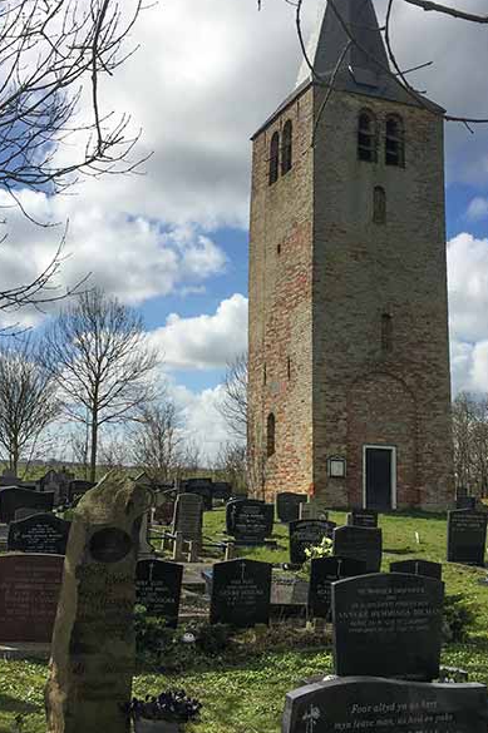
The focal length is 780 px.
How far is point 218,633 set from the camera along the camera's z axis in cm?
780

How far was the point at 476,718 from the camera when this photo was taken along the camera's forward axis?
13.1 ft

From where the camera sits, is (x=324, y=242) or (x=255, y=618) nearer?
(x=255, y=618)

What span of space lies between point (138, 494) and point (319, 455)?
69.7 ft

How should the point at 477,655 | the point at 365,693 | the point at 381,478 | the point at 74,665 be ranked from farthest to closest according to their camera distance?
the point at 381,478 > the point at 477,655 > the point at 74,665 > the point at 365,693

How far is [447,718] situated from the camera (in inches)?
155

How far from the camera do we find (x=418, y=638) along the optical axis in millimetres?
5996

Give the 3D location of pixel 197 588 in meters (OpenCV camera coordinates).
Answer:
(-0.66, 3.18, 11.29)

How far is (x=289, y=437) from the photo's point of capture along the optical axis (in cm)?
2822

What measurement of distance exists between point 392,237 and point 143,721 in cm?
2559

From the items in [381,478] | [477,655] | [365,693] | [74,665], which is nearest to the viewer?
[365,693]

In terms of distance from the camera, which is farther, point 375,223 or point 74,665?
point 375,223

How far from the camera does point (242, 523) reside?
1723cm

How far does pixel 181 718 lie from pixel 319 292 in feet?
75.2

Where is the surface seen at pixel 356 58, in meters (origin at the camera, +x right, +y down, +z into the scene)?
(3.92, -10.72, 27.12)

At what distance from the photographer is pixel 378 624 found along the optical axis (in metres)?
5.90

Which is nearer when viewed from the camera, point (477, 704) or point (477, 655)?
point (477, 704)

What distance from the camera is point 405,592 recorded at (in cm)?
605

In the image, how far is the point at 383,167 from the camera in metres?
29.4

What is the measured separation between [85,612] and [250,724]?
63.1 inches

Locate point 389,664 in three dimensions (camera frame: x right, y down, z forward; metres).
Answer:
(1.10, 2.25, 5.91)

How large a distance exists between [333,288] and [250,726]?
22.8 metres

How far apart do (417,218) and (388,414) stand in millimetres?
7588
